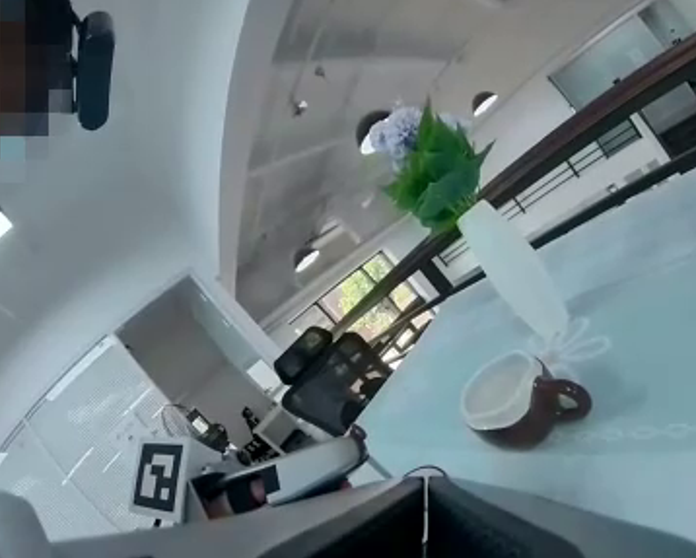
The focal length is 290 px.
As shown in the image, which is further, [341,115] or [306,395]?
[341,115]

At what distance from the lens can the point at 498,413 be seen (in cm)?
21.6

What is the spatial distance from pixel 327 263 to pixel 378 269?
1.082 meters

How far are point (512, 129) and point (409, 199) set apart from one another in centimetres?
602.5

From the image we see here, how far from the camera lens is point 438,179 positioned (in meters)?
0.327

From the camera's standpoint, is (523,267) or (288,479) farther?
(523,267)

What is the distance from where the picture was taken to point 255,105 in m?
1.555

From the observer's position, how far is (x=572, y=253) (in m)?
0.498

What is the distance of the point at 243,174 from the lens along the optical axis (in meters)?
1.999

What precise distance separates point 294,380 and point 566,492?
1.426 m

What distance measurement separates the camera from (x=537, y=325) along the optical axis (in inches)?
13.67

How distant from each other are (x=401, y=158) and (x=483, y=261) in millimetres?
179

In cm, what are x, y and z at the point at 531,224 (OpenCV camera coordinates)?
(354.3, -120.7, 509.2)

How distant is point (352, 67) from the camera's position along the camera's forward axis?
142.84 inches

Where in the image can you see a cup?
(512, 397)

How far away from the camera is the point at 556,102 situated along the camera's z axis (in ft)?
13.363

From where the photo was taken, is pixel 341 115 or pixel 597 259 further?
pixel 341 115

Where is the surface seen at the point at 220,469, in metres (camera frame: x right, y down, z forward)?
(-0.111, 0.147, 0.209)
